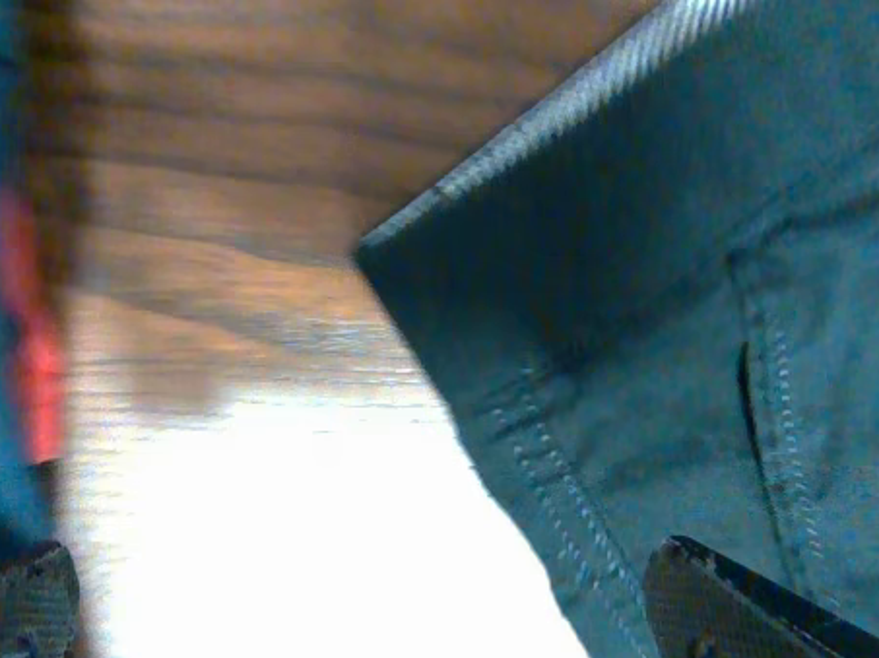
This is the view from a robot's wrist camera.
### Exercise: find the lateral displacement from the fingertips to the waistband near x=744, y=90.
Right 8.2 centimetres

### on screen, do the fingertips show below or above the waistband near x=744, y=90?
Below

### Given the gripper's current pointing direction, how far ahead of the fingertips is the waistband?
7.4 centimetres

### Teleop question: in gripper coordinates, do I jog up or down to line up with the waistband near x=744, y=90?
Up

